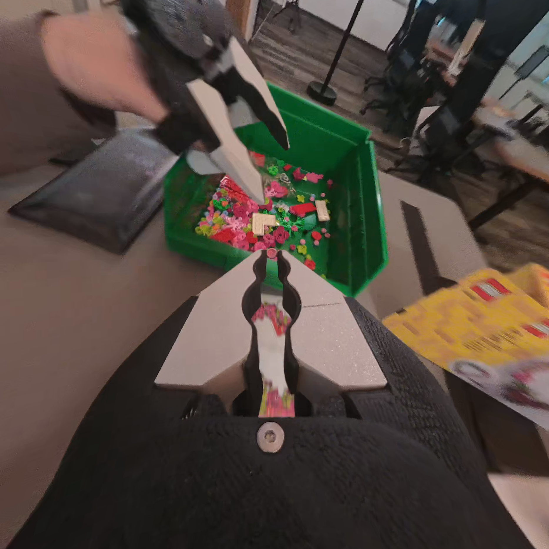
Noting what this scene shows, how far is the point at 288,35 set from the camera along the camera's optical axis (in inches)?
148.33

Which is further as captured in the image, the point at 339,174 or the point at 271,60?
the point at 271,60

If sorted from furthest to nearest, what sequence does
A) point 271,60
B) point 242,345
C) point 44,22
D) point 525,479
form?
point 271,60, point 525,479, point 44,22, point 242,345

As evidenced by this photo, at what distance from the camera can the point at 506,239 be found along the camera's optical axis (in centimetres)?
239.2

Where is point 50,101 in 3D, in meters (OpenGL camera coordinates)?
(-0.158, 0.122, -0.165)

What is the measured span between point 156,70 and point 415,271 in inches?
16.20

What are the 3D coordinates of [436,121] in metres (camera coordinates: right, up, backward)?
(1.355, 1.288, -1.986)

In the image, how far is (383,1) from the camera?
15.194 ft

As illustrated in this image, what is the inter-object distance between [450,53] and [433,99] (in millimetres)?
763

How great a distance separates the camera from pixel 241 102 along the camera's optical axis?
215 mm

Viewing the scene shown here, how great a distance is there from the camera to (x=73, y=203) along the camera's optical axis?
0.252 meters

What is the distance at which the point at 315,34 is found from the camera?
4.293 meters

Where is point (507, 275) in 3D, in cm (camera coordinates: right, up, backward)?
(23.9, -0.1, -24.5)

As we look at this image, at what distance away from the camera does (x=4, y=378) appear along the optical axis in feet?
0.576

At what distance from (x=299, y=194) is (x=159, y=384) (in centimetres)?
38.3

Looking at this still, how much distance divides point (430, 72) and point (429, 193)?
10.400ft

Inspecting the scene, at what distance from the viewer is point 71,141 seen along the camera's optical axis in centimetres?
19.4

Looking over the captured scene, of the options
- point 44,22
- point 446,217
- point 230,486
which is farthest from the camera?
point 446,217

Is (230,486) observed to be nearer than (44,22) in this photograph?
Yes

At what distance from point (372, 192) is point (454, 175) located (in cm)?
341.6

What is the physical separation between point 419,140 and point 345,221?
2.460 meters

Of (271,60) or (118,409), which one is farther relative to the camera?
(271,60)

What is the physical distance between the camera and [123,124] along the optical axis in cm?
35.7
